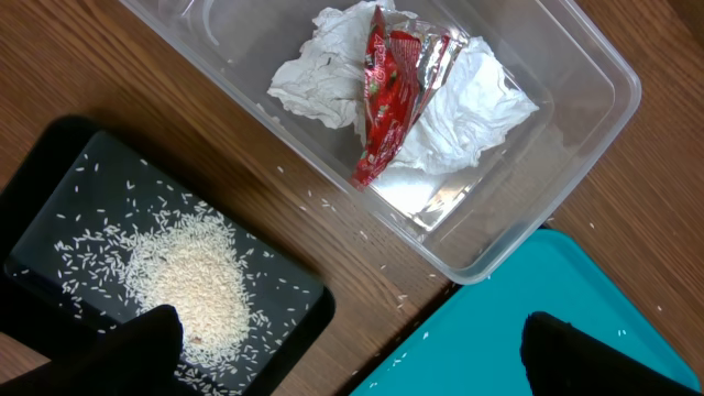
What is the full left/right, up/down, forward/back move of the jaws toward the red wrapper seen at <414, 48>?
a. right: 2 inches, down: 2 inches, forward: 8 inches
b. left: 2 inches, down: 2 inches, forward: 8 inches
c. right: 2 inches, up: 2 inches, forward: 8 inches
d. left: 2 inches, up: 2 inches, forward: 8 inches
c.
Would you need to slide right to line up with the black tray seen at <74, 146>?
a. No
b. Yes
a.
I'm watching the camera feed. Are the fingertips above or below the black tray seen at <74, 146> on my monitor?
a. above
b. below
b.
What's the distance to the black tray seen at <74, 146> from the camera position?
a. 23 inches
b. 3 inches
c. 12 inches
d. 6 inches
c.
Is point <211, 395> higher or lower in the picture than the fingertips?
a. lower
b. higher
a.
